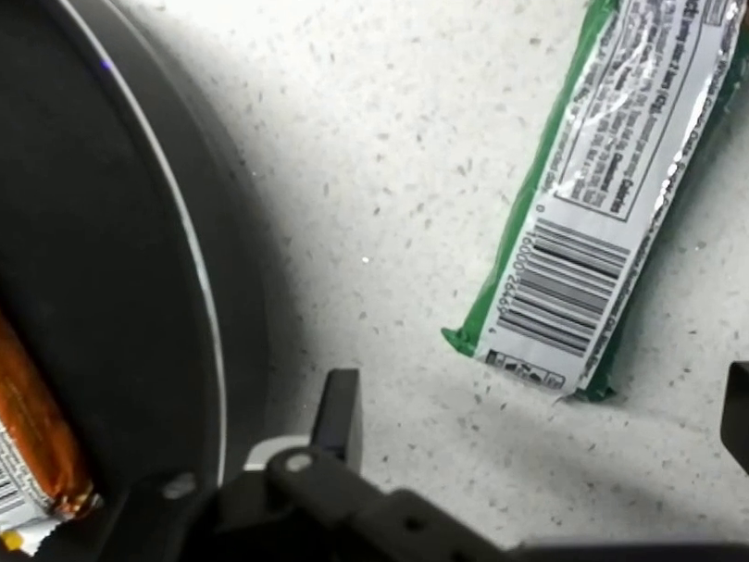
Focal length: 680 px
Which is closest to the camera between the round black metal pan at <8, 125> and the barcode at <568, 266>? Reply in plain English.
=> In the depth comparison of the round black metal pan at <8, 125> and the barcode at <568, 266>, the closer one is the barcode.
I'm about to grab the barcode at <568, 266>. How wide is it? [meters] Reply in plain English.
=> For the barcode at <568, 266>, the width is 0.026 meters.
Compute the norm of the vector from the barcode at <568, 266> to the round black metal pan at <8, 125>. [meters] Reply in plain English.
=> The real-world distance between the barcode at <568, 266> and the round black metal pan at <8, 125> is approximately 0.199 meters.
